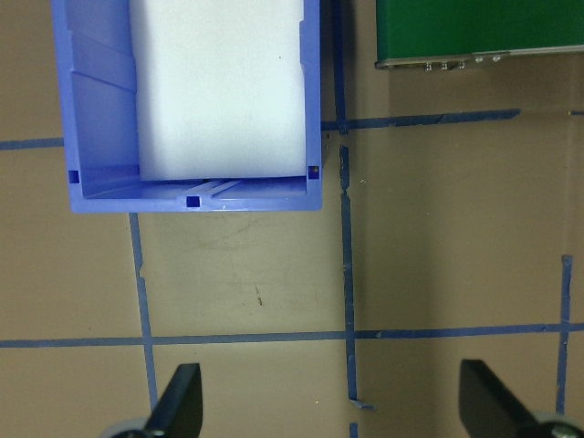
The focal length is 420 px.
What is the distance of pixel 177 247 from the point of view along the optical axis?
491 mm

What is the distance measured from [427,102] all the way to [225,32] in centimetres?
21.9

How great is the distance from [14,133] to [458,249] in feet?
1.703

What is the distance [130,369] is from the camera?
52.2cm

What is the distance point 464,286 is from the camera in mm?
478

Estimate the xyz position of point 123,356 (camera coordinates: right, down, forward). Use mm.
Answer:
(-212, 168, 519)

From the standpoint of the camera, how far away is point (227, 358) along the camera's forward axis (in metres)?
0.511

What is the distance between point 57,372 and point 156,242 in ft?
0.716

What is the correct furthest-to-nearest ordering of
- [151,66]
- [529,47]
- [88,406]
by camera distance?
[88,406] → [151,66] → [529,47]

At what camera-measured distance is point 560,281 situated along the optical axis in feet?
1.541

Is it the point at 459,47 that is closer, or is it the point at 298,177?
the point at 459,47

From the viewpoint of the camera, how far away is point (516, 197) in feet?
1.500

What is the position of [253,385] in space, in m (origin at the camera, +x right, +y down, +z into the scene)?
(-0.052, 0.203, 0.515)

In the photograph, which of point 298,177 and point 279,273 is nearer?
point 298,177

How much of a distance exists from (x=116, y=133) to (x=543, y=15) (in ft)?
1.297

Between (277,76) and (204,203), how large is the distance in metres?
0.167

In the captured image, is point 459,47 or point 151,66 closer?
point 459,47

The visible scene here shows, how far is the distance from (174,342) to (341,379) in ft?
0.676

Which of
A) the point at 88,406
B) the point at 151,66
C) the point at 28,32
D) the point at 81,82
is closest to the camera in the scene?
the point at 81,82

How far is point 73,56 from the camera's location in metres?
0.326

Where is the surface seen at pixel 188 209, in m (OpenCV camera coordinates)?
(-0.084, -0.008, 0.333)

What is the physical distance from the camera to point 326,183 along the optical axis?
46.7 cm

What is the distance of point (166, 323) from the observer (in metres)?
0.508
